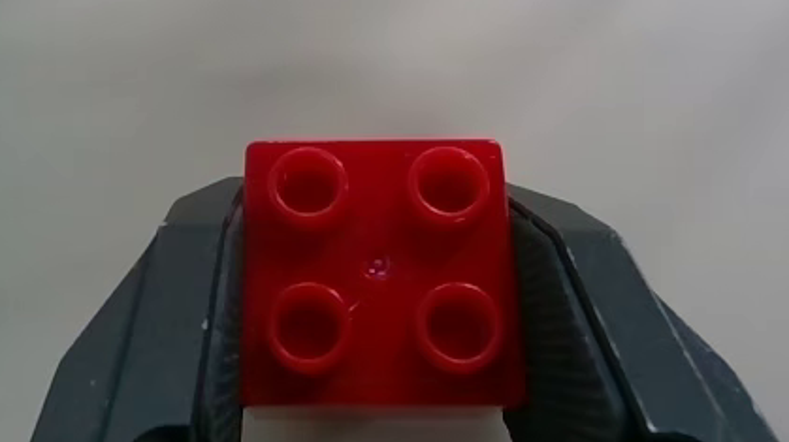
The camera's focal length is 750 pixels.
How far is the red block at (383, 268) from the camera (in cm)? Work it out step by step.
Actual size ≈ 2.9 cm
Edge pixels: (383, 142), (383, 405)
Size in pixels = 405 - 142 = 263 px
Depth = focal length × actual size / size in pixels = 750 × 2.9 / 263 = 8.3 cm
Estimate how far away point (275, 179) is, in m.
0.084
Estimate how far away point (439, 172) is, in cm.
8.5
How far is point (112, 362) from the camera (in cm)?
6.3
